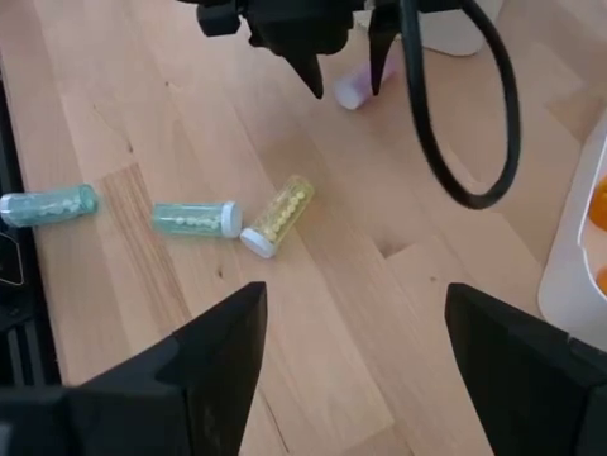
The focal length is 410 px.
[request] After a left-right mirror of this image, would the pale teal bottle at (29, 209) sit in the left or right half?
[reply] right
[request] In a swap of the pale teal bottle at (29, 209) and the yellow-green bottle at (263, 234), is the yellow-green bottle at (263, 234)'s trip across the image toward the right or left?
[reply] left
